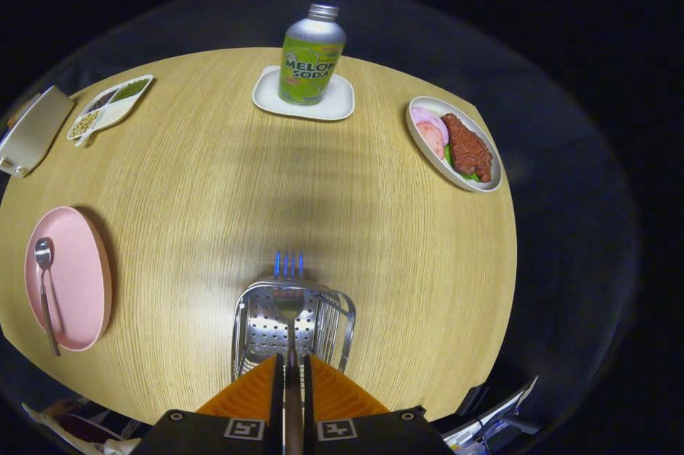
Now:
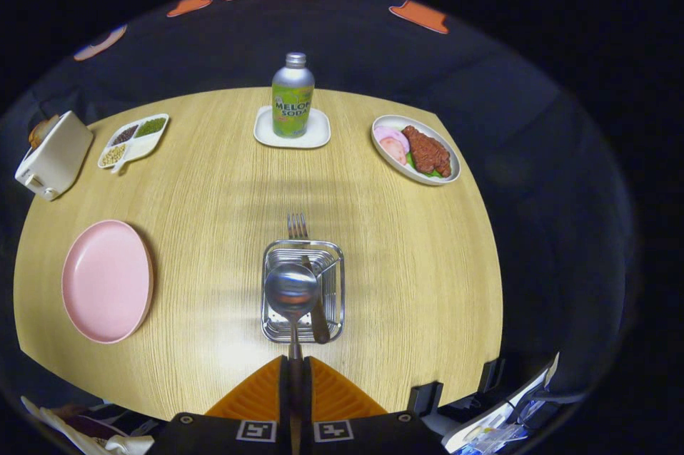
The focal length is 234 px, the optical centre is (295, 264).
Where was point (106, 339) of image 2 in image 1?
[73, 344]
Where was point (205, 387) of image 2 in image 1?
[179, 395]
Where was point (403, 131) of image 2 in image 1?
[443, 118]
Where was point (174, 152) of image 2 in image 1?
[149, 117]
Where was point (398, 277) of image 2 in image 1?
[408, 302]
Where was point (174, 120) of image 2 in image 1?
[159, 81]
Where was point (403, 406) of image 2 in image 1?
hidden
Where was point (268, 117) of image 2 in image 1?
[273, 78]
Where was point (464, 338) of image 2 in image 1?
[458, 368]
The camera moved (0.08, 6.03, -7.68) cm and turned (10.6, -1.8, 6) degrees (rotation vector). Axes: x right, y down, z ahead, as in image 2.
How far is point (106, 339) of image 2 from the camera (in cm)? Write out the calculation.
Same point in image 1: (73, 344)
Lens distortion: too large to triangulate
Depth: about 24.1 cm
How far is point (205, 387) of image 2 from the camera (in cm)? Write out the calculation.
Same point in image 1: (179, 395)
Lens distortion: too large to triangulate
Depth: about 25.8 cm
